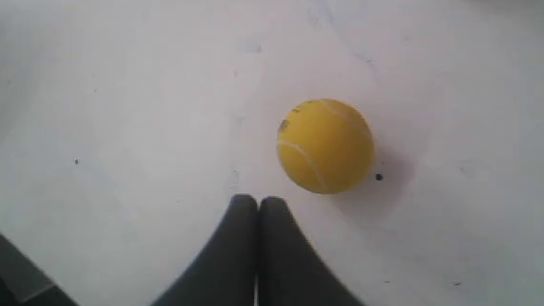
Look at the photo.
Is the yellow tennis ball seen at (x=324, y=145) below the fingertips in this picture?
no
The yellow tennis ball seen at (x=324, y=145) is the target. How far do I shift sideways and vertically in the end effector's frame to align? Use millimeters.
right: 39 mm; down: 41 mm
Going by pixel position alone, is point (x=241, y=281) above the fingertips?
no
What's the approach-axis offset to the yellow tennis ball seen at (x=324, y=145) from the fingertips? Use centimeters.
about 14.0 cm
